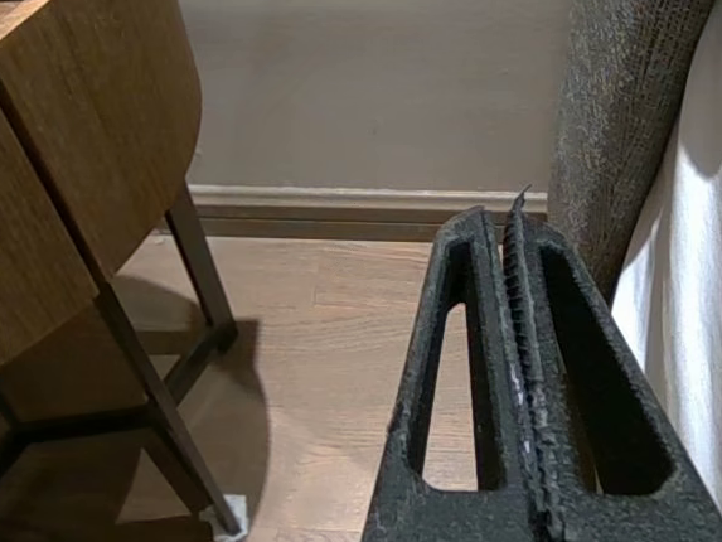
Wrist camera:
- point [27, 29] camera range: 34 cm
- point [301, 477] depth (from camera): 80 cm
- point [27, 29] / point [323, 163] distance: 49 cm
- point-to-point distance point [524, 131]–point [115, 464]: 52 cm
- Euclidean distance point [301, 477] to point [418, 18]: 44 cm
- depth order point [418, 18] vs point [323, 163] - farther: Point [323, 163]
- distance camera to point [524, 131]: 76 cm
